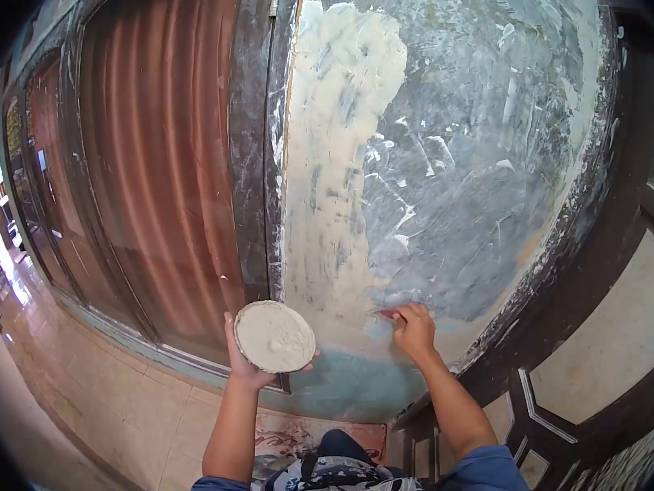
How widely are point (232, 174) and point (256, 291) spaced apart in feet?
1.022

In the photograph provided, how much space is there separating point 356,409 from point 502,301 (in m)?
0.916

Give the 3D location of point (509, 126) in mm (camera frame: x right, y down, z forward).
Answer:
(307, -204, 307)

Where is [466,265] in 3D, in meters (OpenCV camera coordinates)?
(0.304, 0.043, 0.487)

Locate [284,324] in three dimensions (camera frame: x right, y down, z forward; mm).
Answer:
(-82, 149, 457)

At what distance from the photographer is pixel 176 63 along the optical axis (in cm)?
46.5

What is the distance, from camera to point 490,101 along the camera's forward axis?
0.292 meters

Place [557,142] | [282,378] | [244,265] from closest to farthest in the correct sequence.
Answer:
[557,142]
[244,265]
[282,378]

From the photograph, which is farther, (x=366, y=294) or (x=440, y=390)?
(x=366, y=294)

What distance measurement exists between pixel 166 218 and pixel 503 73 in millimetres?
1173

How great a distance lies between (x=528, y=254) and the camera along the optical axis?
44.3 centimetres

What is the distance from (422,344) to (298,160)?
0.425 meters

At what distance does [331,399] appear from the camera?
1.008m

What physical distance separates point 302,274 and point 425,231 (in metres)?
0.281

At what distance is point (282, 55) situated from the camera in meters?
0.308

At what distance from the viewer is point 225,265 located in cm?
98.5

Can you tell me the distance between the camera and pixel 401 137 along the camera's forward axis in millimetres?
363

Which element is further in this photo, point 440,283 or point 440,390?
point 440,283

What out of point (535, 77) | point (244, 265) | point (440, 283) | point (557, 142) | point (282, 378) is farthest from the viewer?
point (282, 378)

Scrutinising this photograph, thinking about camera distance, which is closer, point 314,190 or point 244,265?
point 314,190

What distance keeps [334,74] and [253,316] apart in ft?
1.416

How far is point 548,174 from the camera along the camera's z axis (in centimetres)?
33.0

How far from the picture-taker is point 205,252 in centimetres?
94.3
